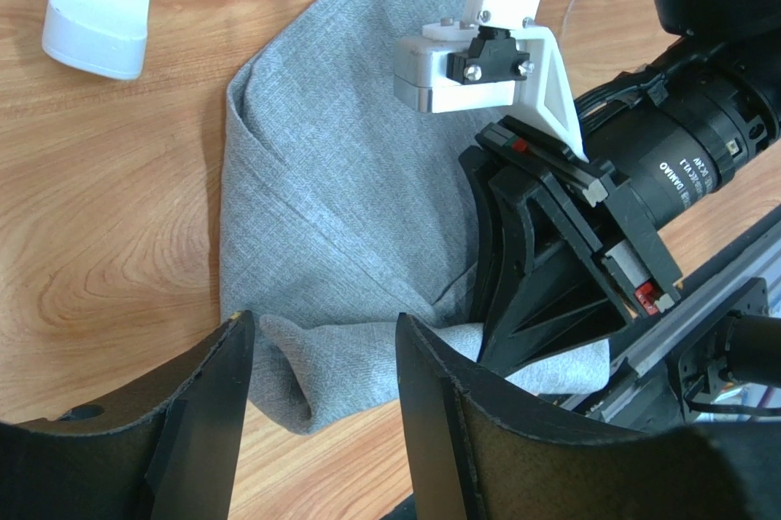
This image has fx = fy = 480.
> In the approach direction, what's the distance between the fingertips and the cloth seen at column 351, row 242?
2.9 inches.
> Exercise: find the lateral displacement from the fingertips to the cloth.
Right by 0.5 inches.
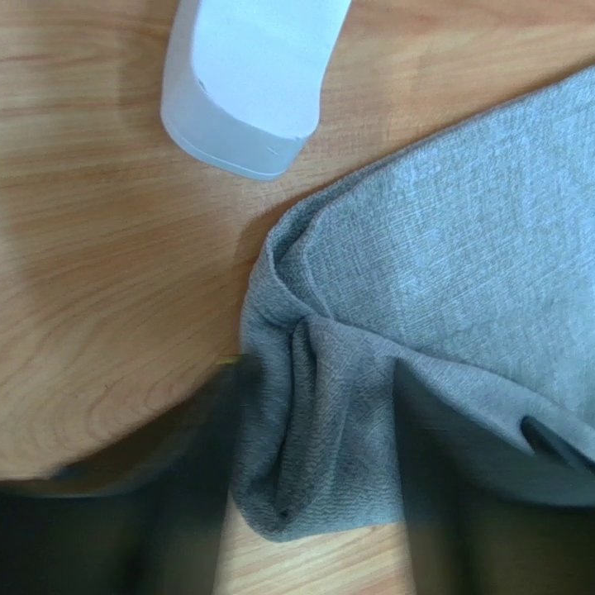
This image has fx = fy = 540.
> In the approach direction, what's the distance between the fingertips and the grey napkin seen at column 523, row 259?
1.9 inches.
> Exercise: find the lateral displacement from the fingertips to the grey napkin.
Right by 2.7 inches.
